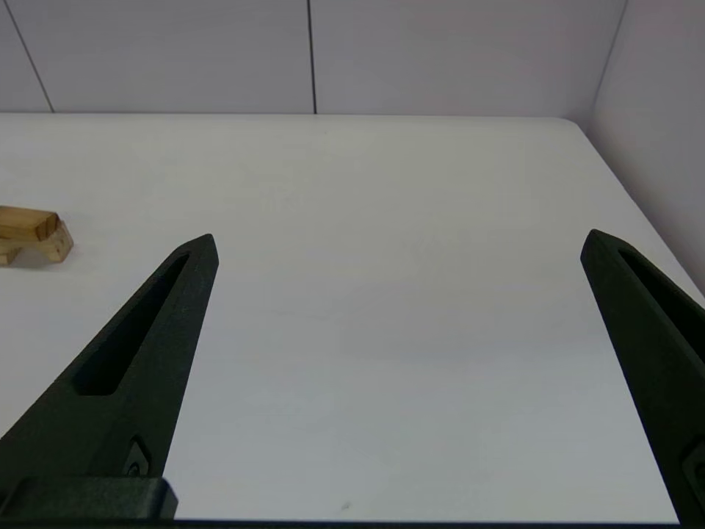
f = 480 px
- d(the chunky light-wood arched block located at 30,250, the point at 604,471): 19.9 inches
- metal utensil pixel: not in frame
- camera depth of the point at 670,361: 3.4 inches
